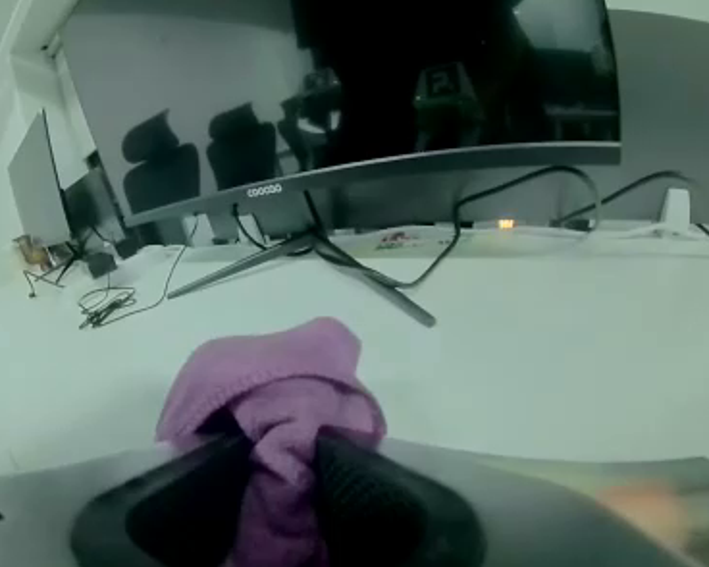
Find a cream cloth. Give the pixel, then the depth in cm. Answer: Cream cloth not found.
Give a pixel on the bunched purple cloth, and its distance along the optical axis in cm. Answer: (259, 398), 9 cm
